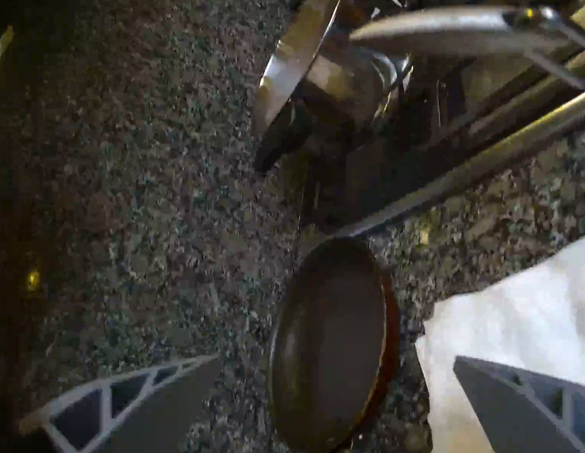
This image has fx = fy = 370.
### Depth of the point at (x=463, y=28) from the viewer? [cm]
About 8.6 centimetres.

### For this photo, is the point at (x=96, y=244) or the point at (x=186, y=399) closer to the camera?
The point at (x=186, y=399).

### What is the distance between the point at (x=108, y=340) and the point at (x=441, y=24), measured point to point? [cm]
About 43.0 centimetres.

### Depth of the point at (x=94, y=370) from the viewer? [cm]
About 38.2 centimetres.

